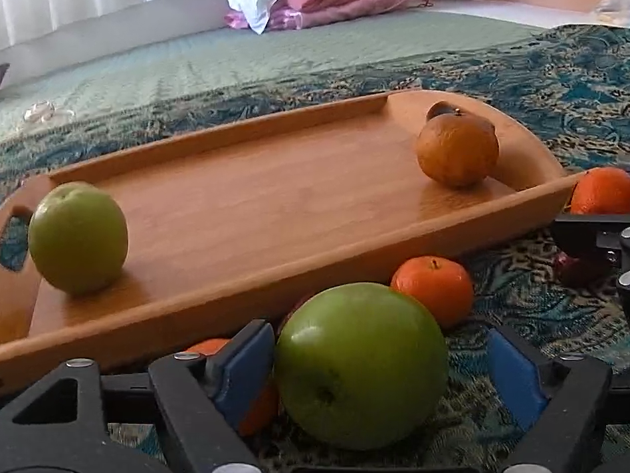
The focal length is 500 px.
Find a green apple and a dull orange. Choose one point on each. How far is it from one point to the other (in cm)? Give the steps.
Green apple: pixel (77, 237), depth: about 21.2 cm
Dull orange: pixel (458, 151), depth: about 29.8 cm
Difference in the image plane: about 20.3 cm
Depth difference = 29.8 - 21.2 = 8.6 cm
Total distance = sqrt(difference in the image plane^2 + depth difference^2) = sqrt(20.3^2 + 8.6^2) = 22.0 cm
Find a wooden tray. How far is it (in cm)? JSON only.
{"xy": [255, 193], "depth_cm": 33.0}
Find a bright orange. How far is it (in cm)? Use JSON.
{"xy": [605, 191], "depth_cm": 19.2}
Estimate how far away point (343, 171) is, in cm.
35.2
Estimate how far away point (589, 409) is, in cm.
7.6
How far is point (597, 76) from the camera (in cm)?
58.7
